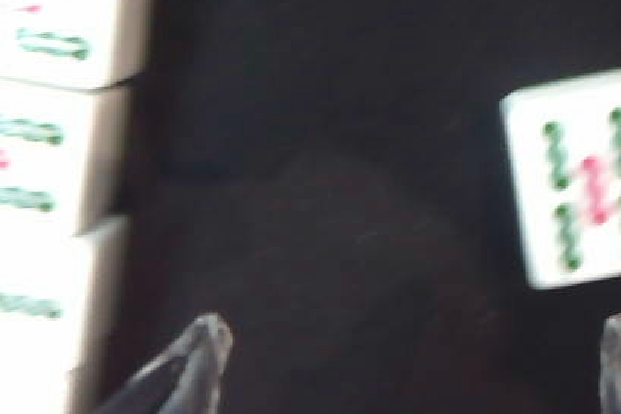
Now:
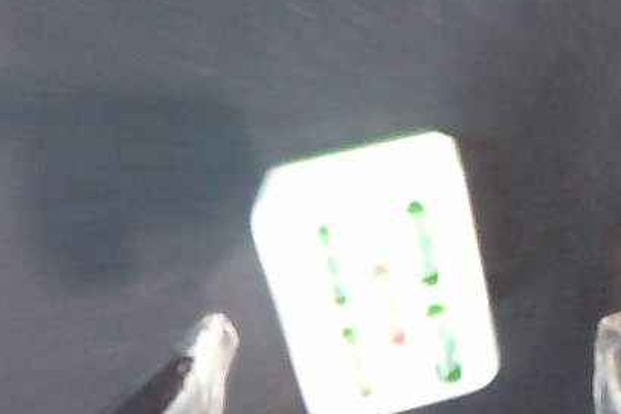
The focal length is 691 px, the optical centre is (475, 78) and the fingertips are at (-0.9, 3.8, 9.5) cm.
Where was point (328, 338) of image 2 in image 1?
[548, 214]
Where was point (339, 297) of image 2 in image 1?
[558, 182]
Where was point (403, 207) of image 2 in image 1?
[610, 115]
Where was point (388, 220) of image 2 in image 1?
[598, 125]
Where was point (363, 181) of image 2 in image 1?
[581, 96]
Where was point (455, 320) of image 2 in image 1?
out of view
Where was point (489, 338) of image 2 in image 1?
out of view
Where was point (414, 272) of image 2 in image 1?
[614, 167]
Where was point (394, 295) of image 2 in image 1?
[598, 184]
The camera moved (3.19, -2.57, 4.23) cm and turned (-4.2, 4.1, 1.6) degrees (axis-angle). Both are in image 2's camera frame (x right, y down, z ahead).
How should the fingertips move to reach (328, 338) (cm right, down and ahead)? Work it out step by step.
Match in image 1: (548, 214)
Lens distortion: small
Corrected for the turn = (548, 214) rotated by (4.2, -4.1, -1.6) degrees = (501, 160)
Disparity in y = 160 - 338 = -178 px
Pixels from centre = 160 - 78 = 82 px
Depth = (focal length * move down - pixels from centre * move ahead) / disparity = (691 * (-2.57) - 82 * 4.23) / (-178) = (-1775.87 - 346.86) / (-178) = -2122.73 / (-178) = 11.9 cm
Right of the camera = (x - centre x) * depth / focal length = (328 - 475) * 11.9 / 691 = -2.5 cm
Down from the camera = (y - centre y) * depth / focal length = (338 - 78) * 11.9 / 691 = 4.5 cm
Offset = (right, down, depth) - fingertips = (-2.5, 4.5, 11.9) - (-0.9, 3.8, 9.5) = (-1.6, 0.7, 2.4) cm
Is that point where the fingertips would close? no
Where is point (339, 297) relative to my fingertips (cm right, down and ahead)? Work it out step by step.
Match in image 1: (558, 182)
Lens distortion: small
Corrected for the turn = (558, 182) rotated by (4.2, -4.1, -1.6) degrees = (510, 129)
Disparity in x = 510 - 339 = 171 px
Pixels from centre = 510 - 475 = 35 px
Depth = (focal length * move right - pixels from centre * move ahead) / disparity = (691 * 3.19 - 35 * 4.23) / 171 = (2204.29 - 148.05) / 171 = 2056.24 / 171 = 12.0 cm
Right of the camera = (x - centre x) * depth / focal length = (339 - 475) * 12.0 / 691 = -2.4 cm
Down from the camera = (y - centre y) * depth / focal length = (297 - 78) * 12.0 / 691 = 3.8 cm
Offset = (right, down, depth) - fingertips = (-2.4, 3.8, 12.0) - (-0.9, 3.8, 9.5) = (-1.5, 0.0, 2.5) cm
Is that point where the fingertips would close? no
